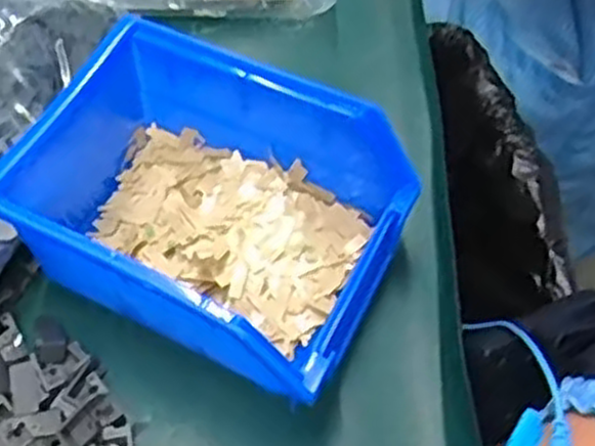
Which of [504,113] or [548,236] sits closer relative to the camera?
[548,236]

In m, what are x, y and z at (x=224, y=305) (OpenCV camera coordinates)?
(-0.030, 0.034, 0.330)

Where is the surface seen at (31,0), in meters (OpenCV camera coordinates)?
(-0.127, -0.107, 0.372)

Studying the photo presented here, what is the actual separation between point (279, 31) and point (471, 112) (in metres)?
0.218

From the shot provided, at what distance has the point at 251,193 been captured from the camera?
34.8 cm

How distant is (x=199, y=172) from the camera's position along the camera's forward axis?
360mm

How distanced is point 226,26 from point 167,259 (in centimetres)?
15.5

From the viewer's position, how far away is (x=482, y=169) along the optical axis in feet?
1.916

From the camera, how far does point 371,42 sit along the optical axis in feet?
1.399

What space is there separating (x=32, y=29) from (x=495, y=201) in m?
0.347

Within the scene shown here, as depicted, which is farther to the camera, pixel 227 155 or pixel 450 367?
pixel 227 155

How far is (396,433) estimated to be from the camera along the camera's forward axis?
313mm

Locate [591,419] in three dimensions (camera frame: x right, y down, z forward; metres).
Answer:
(0.093, 0.062, 0.262)

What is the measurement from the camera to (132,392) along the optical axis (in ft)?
1.056

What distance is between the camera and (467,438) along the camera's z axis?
0.307m

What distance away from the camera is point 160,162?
1.215ft

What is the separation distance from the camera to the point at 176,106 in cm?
35.7

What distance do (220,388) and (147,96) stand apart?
0.443ft

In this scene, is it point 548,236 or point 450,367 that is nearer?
point 450,367

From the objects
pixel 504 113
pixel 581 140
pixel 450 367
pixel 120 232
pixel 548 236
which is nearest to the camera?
pixel 450 367

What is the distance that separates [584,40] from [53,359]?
50.3 centimetres

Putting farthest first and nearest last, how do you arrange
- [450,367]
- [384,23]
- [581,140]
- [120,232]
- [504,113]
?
[581,140] > [504,113] > [384,23] > [120,232] > [450,367]

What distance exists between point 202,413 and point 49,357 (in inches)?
2.59
